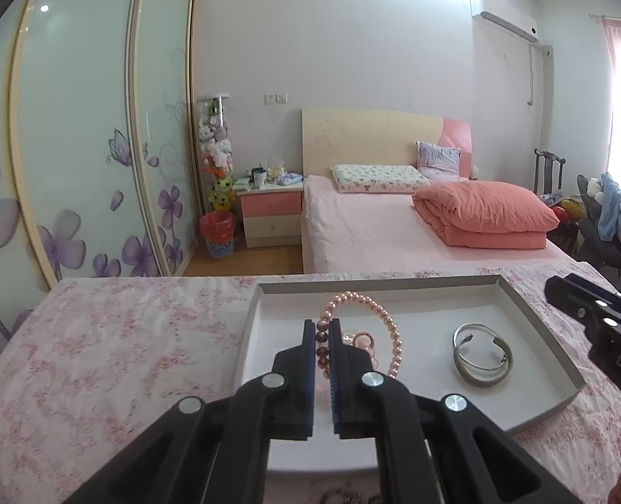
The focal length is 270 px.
The depth of the grey tray at (537, 325) is 22.1 cm.
The range from the camera to the bed at (388, 235) is 118.6 cm.
Pixel (462, 283) appears at a camera distance of 30.8 cm.
The z-distance from the camera to the pink floral bedspread at (103, 340) is 25.2 cm.
The range from the camera to pixel (509, 151) is 205.1 cm.
The range from the camera to pixel (310, 142) is 193.6 cm.
From the camera, pixel (330, 187) is more distant than pixel (147, 304) by 146.7 cm.
